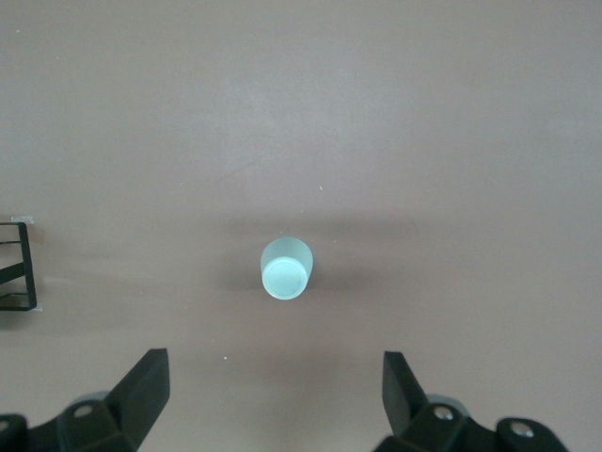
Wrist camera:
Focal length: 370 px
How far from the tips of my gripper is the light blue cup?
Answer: Approx. 28.3 cm.
